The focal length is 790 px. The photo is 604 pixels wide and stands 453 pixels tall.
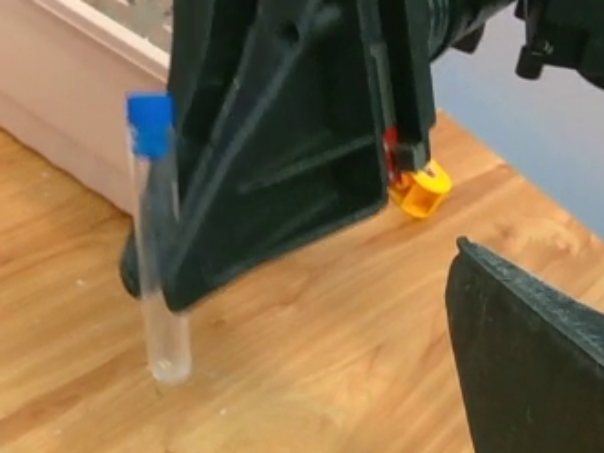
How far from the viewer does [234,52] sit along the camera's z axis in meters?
0.241

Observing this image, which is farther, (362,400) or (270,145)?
(362,400)

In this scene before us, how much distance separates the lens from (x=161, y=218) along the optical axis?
0.704ft

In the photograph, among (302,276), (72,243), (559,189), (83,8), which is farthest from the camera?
(559,189)

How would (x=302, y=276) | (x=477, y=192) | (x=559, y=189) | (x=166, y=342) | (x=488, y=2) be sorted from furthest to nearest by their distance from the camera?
(x=559, y=189)
(x=477, y=192)
(x=302, y=276)
(x=488, y=2)
(x=166, y=342)

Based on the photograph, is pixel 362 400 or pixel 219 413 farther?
pixel 362 400

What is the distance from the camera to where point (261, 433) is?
472mm

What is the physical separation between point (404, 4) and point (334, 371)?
0.337m

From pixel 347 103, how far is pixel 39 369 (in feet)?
0.931

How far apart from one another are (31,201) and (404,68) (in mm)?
354

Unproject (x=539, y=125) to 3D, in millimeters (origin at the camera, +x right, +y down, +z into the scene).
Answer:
(240, -105, 828)

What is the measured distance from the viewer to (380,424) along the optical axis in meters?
0.513

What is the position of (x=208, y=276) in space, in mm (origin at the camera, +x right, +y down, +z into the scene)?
(-26, 14, 221)

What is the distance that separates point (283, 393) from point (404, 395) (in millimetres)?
88

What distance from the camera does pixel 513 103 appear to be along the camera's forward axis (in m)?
0.837

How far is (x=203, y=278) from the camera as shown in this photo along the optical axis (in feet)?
0.719

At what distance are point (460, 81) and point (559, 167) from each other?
5.35 inches

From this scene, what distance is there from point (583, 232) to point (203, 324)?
1.397ft

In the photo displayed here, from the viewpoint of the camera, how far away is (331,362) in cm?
53.2

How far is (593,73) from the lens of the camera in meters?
0.290

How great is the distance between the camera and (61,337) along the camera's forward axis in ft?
1.507

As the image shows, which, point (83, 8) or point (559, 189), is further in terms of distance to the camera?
point (559, 189)

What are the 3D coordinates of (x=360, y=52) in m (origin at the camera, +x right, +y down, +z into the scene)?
(0.016, -0.051, 0.228)
